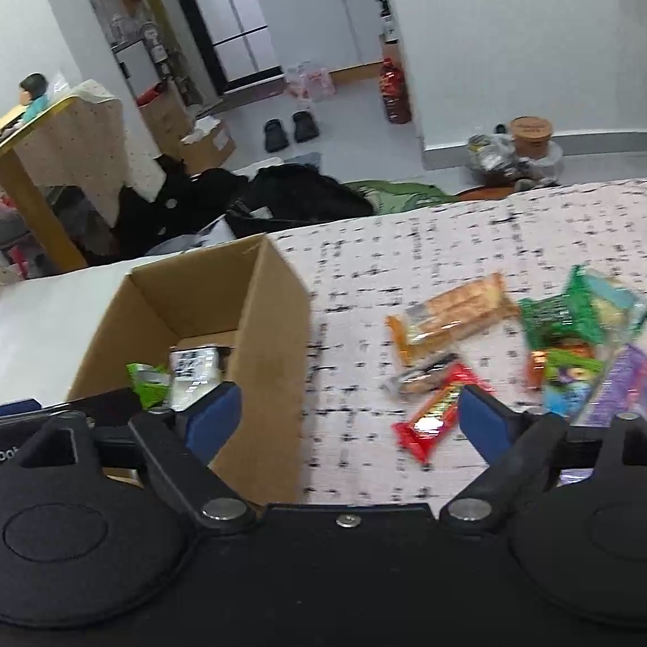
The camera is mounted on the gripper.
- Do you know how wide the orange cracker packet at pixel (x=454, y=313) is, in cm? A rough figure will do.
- 4cm
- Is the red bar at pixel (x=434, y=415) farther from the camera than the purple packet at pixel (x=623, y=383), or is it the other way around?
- the red bar
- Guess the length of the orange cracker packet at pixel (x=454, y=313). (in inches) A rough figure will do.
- 4in
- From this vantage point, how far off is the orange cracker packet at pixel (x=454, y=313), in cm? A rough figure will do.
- 31cm
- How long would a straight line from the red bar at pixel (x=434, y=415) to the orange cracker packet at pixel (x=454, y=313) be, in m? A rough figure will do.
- 0.08m
